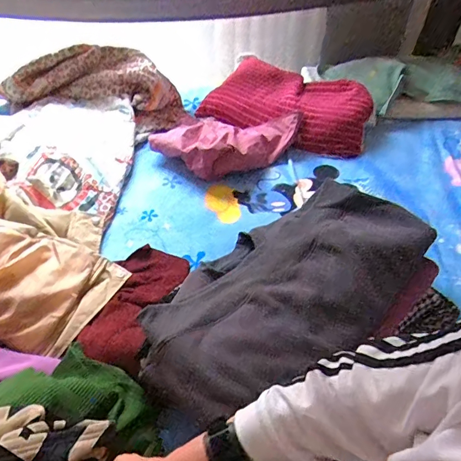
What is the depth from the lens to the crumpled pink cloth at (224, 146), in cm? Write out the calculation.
Opposite edges: (148, 141), (295, 134)
Actual size across the view ≈ 36.8 cm
Size in pixels = √((295 - 148)² + (141 - 134)²) = 147 px
Focal length ≈ 420 px
Distance = focal length × actual size / size in pixels = 420 × 36.8 / 147 = 105.1 cm
